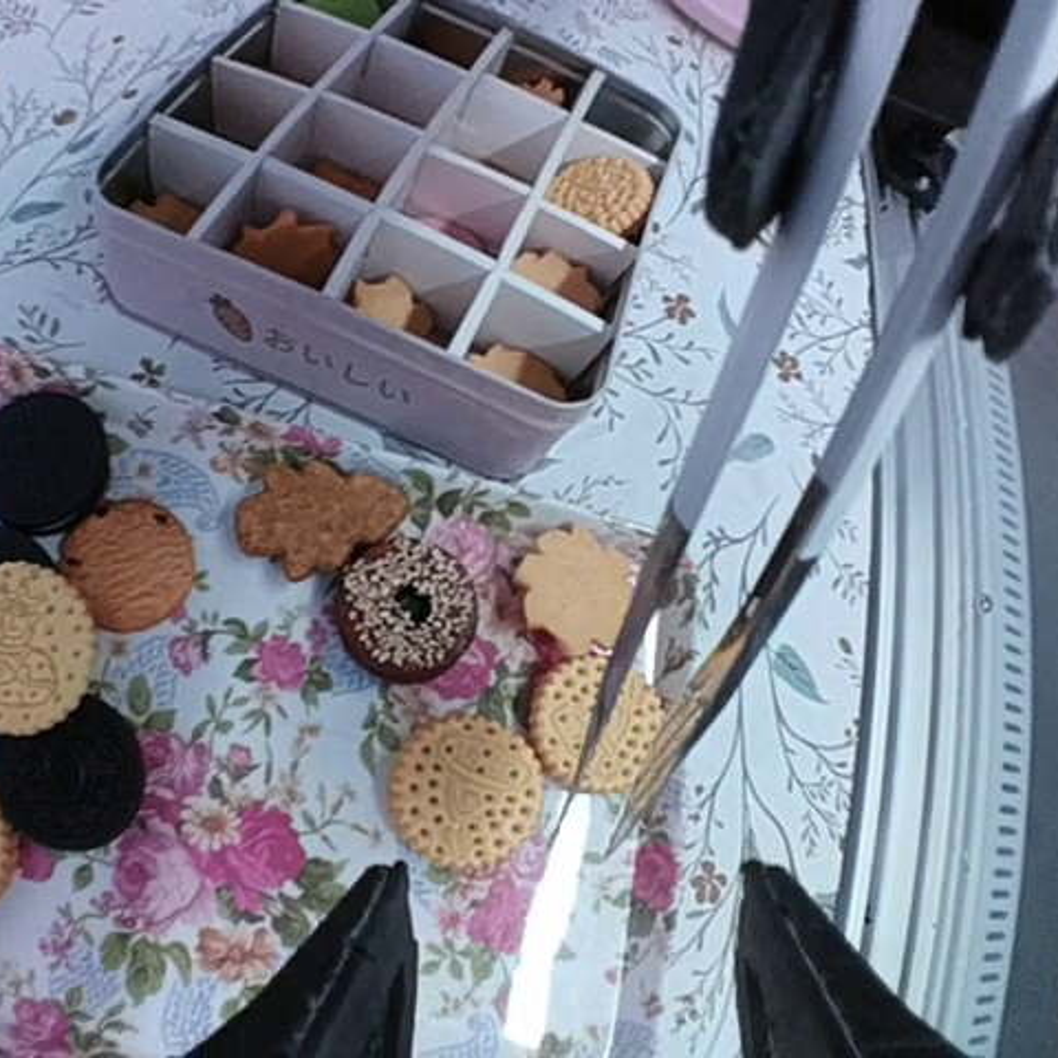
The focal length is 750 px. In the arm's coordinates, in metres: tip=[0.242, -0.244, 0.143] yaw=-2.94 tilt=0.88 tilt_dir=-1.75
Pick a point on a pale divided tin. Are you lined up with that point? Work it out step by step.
Pale divided tin: pixel (316, 364)
Going straight down, the gripper lands at: (399, 835)
Error right in the picture ~ -0.039 m
Error up in the picture ~ 0.144 m
Picture right, in the arm's axes = (cos(yaw), sin(yaw)) = (cos(-2.94), sin(-2.94)) = (-0.980, -0.200)
Picture up, in the arm's axes = (-sin(yaw), cos(yaw)) = (0.200, -0.980)
Move = error right * picture right + error up * picture up = -0.039 * (-0.980, -0.200) + 0.144 * (0.200, -0.980) = (0.067, -0.133) m
New position = tip + move = (0.242, -0.244) + (0.067, -0.133) = (0.309, -0.377) m
Length of the move = sqrt(0.067**2 + (-0.133)**2) = 0.149 m
Lined up (within 0.02 m)? 0.149 >= 0.02, so no
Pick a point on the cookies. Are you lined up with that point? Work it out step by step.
Cookies: pixel (466, 790)
Going straight down, the gripper lands at: (399, 835)
Error right in the picture ~ 0.020 m
Error up in the picture ~ 0.014 m
Picture right, in the arm's axes = (cos(yaw), sin(yaw)) = (cos(-2.94), sin(-2.94)) = (-0.980, -0.200)
Picture up, in the arm's axes = (-sin(yaw), cos(yaw)) = (0.200, -0.980)
Move = error right * picture right + error up * picture up = 0.020 * (-0.980, -0.200) + 0.014 * (0.200, -0.980) = (-0.017, -0.018) m
New position = tip + move = (0.242, -0.244) + (-0.017, -0.018) = (0.225, -0.262) m
Length of the move = sqrt((-0.017)**2 + (-0.018)**2) = 0.025 m
Lined up (within 0.02 m)? 0.025 >= 0.02, so no
